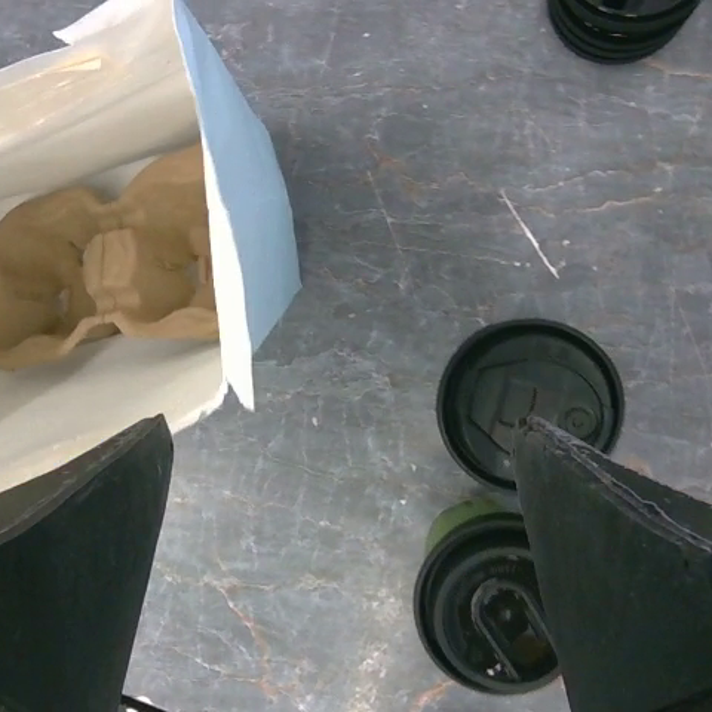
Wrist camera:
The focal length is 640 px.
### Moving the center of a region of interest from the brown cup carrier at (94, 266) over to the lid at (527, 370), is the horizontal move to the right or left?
right

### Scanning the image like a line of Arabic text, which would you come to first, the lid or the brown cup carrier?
the lid

